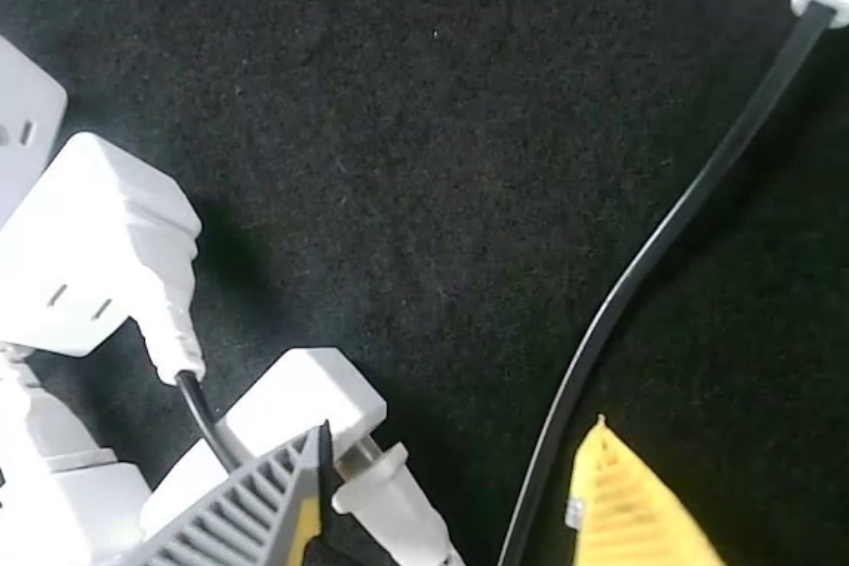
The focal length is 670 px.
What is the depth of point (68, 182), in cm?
14.2
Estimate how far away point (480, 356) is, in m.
0.147
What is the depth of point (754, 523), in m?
0.130
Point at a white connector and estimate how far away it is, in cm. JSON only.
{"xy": [97, 251], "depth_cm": 14.4}
